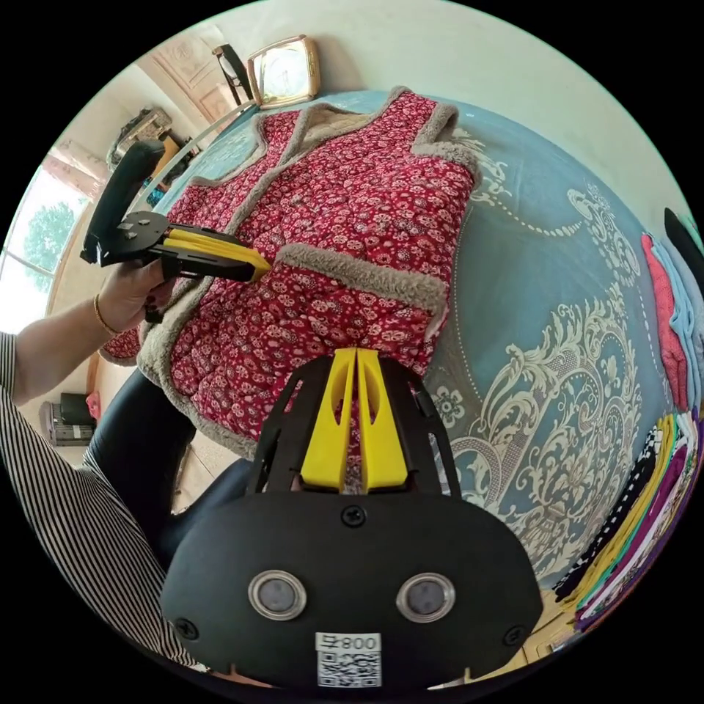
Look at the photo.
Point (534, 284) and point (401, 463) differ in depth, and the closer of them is point (401, 463).
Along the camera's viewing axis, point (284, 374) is 6.6 inches out.
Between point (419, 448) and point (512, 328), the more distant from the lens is point (512, 328).
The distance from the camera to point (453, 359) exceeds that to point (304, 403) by 3.7 inches.
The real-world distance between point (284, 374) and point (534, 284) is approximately 10.8 inches.
